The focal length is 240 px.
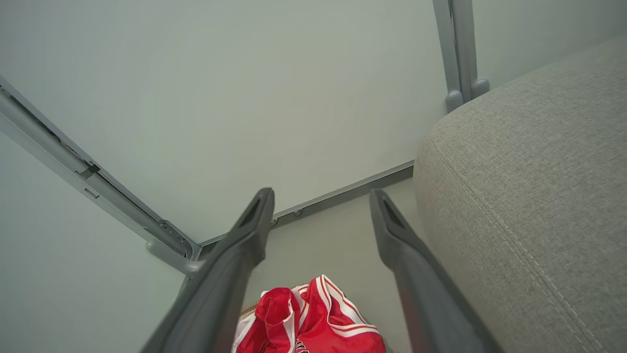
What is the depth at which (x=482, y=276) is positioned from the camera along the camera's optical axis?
231 mm

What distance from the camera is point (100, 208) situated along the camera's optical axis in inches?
23.76

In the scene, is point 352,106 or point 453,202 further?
point 352,106

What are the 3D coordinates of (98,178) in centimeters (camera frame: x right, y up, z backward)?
(-62.3, -0.8, -67.0)

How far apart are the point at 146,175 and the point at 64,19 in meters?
0.403

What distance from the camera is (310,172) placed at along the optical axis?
71.6 centimetres

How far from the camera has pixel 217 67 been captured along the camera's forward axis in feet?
1.764

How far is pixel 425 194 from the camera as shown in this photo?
0.354 metres

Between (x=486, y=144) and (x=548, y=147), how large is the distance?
0.191 ft

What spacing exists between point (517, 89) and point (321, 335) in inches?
18.35

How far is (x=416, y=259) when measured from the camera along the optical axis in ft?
0.237

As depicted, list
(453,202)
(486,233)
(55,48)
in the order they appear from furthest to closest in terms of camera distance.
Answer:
(55,48) → (453,202) → (486,233)

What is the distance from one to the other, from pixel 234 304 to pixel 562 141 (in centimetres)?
30.8

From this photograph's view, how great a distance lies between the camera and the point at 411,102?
23.77 inches

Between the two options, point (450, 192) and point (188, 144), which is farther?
point (188, 144)

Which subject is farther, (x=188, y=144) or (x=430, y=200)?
(x=188, y=144)

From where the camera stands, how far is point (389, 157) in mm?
695

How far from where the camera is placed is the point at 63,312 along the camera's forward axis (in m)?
0.458

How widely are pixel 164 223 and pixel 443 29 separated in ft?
3.202

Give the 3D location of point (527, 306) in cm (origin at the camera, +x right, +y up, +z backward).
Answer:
(17.0, -10.4, -18.2)

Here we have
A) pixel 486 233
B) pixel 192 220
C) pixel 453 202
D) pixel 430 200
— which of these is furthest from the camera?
pixel 192 220

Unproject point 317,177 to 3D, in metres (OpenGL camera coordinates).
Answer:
(0.011, -0.006, -0.726)

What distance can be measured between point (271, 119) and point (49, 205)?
536 millimetres
